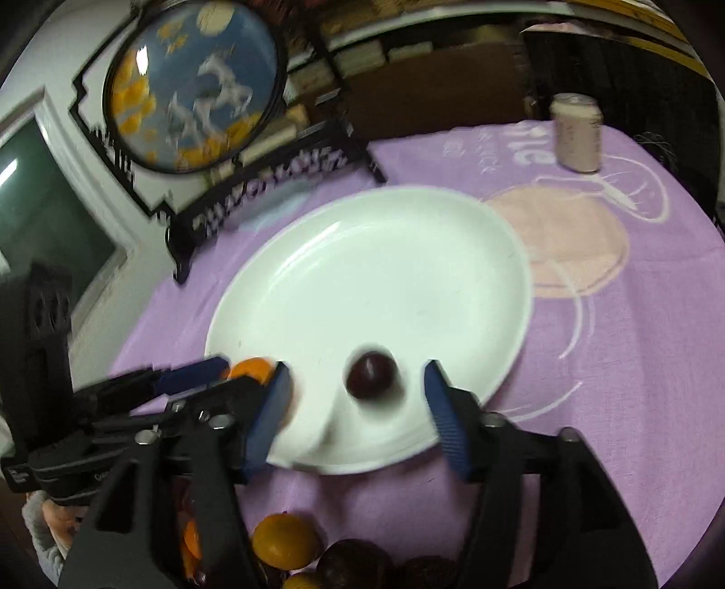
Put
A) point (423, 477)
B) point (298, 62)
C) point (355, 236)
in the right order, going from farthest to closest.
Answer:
point (298, 62), point (355, 236), point (423, 477)

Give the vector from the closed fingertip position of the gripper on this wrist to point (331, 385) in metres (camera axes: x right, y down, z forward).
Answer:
(-0.019, 0.023, 0.051)

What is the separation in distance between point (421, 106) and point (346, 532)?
3.536 feet

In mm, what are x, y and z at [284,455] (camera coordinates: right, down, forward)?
(-41, 88, 132)

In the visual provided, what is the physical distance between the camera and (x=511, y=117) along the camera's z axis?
0.70 m

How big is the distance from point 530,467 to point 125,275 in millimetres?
1428

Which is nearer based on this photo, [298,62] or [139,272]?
[298,62]

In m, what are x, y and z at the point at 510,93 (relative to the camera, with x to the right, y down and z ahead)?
(0.504, -0.677, 0.641)

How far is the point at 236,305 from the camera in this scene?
24.8cm

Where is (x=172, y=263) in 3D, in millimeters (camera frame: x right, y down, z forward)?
(-917, -163, 1144)

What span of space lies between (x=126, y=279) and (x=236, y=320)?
1.18m

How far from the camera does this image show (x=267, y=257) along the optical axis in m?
0.28

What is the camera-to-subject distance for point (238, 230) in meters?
0.45

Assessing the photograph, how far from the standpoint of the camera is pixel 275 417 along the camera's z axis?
0.09 meters

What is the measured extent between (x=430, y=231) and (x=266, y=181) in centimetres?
30.0

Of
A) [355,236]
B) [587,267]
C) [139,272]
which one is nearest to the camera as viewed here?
[587,267]

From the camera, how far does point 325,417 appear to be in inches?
6.50

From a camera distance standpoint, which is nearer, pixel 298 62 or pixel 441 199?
pixel 441 199

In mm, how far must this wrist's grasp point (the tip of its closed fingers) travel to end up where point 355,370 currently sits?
15

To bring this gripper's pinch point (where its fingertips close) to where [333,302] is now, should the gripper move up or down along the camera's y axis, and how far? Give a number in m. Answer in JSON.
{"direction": "up", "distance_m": 0.031}

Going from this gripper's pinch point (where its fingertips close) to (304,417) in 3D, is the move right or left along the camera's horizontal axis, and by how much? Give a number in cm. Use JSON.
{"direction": "left", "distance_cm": 3.7}

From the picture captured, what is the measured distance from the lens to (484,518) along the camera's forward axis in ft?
0.14

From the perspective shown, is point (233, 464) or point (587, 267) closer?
point (233, 464)

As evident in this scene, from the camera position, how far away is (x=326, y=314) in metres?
0.23

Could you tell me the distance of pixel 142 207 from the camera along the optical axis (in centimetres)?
36.6

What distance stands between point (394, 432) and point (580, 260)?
185mm

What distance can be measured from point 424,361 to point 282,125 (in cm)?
114.1
